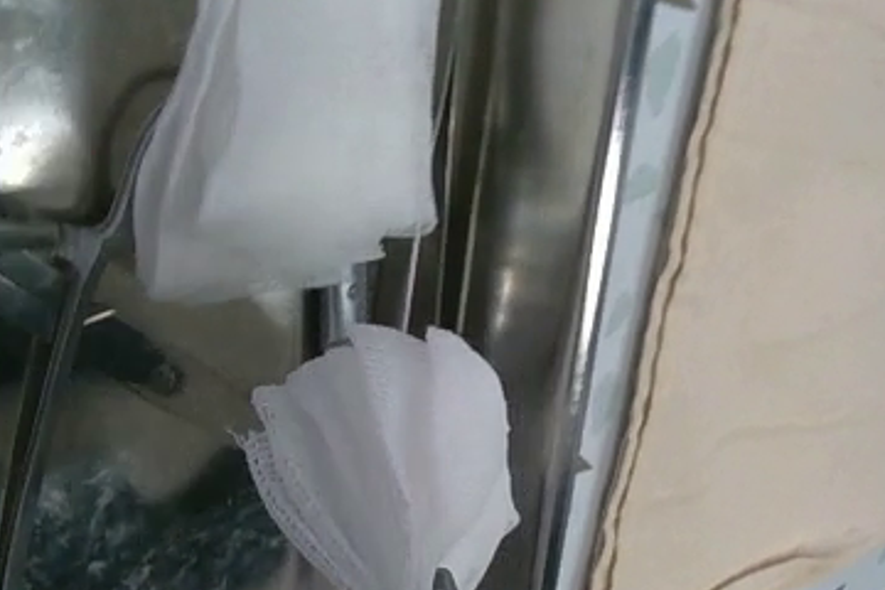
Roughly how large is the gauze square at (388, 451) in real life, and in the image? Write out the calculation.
Actual size ≈ 3.7 cm
Edges: (317, 358), (482, 575)
Size in pixels = sqrt((482 - 317)^2 + (575 - 358)^2) = 273 px
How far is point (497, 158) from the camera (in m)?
0.181
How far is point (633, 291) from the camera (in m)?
0.244
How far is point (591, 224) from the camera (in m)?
0.162
